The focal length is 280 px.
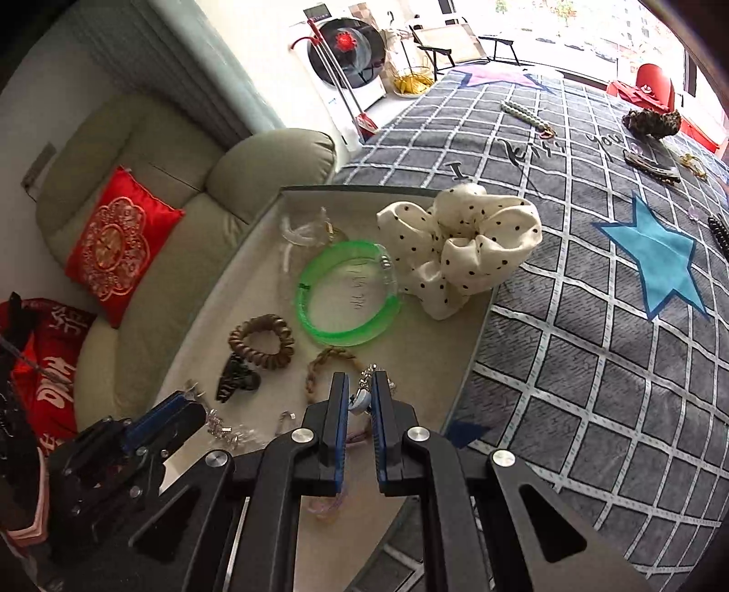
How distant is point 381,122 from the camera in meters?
1.359

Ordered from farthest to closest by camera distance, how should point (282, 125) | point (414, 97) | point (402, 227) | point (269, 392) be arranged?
1. point (414, 97)
2. point (282, 125)
3. point (269, 392)
4. point (402, 227)

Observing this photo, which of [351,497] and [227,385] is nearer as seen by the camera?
[351,497]

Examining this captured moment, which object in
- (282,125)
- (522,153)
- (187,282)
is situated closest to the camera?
(522,153)

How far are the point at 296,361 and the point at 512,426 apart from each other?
140mm

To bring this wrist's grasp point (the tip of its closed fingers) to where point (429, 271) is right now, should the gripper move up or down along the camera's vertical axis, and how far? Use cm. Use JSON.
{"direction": "up", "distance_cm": 5.8}

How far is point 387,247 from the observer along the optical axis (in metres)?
0.162

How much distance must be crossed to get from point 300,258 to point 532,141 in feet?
0.859

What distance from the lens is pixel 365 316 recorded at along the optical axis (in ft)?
0.596

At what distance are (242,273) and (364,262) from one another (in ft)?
0.373

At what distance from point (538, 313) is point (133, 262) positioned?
0.873 metres

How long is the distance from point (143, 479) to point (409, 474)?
12.1 cm

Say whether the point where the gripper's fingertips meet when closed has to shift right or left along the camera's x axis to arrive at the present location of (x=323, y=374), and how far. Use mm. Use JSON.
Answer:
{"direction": "left", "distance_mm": 22}

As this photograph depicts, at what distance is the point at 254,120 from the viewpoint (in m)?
0.676

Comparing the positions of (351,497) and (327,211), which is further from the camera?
(327,211)

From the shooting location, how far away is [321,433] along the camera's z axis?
0.274 ft

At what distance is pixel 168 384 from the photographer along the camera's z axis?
0.645 feet

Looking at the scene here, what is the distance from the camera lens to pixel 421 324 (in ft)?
0.540

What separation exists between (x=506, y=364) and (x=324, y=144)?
1.626 ft

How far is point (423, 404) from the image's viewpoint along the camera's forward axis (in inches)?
5.66

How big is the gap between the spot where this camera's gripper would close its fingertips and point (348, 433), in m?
0.037

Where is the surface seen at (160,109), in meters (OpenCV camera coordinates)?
(-0.695, -0.718, 0.607)

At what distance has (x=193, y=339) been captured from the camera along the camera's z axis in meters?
0.211

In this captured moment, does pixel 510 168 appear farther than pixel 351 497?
Yes

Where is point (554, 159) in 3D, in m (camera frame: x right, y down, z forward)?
(0.189, -0.145, 0.189)

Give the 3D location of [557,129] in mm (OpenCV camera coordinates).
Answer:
(230, -207, 206)

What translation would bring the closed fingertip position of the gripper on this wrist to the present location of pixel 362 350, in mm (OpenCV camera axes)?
(2, -12, 41)
